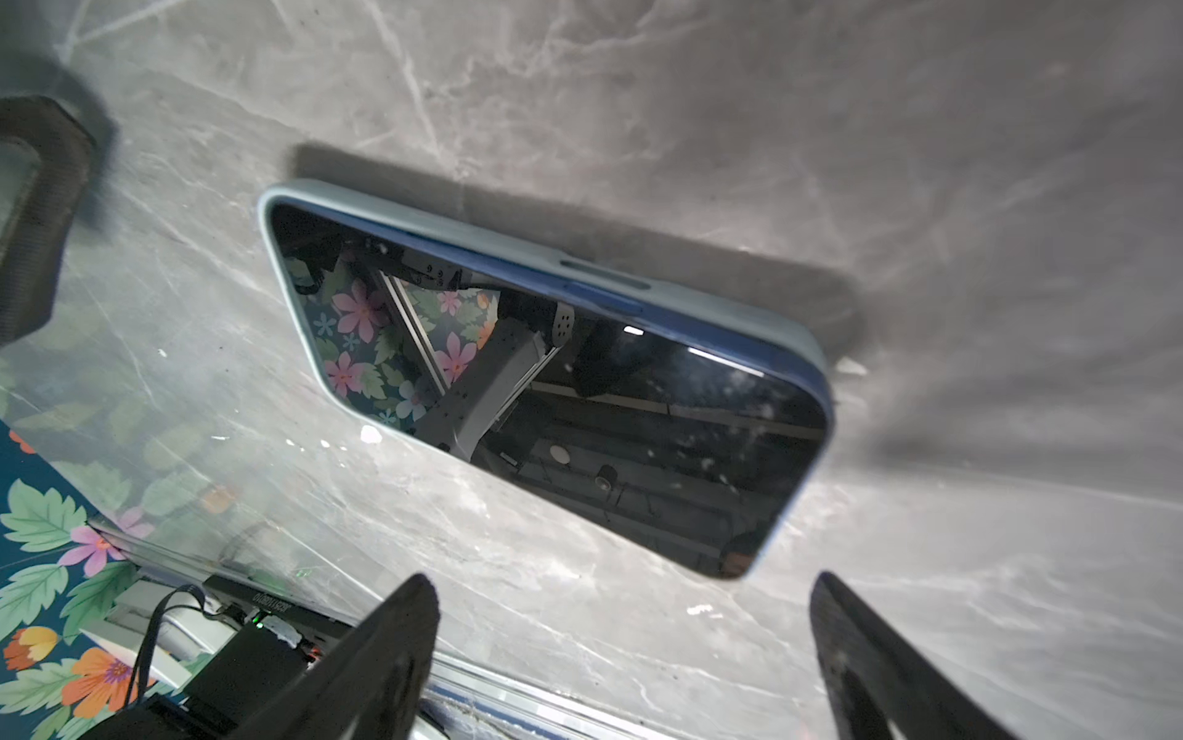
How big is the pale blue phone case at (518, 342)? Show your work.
Actual size: about 15.1 cm
Endpoints: (259, 222), (808, 477)
Size in pixels = sqrt((808 - 259)^2 + (477 - 222)^2) = 605 px
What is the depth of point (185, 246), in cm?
14.6
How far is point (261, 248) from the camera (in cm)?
13.4
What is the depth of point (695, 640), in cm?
17.3
